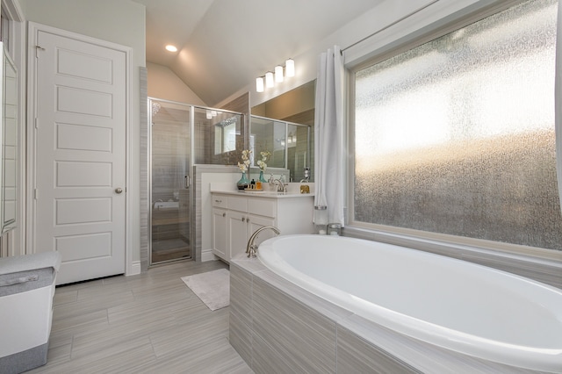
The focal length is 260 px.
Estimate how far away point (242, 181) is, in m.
3.262
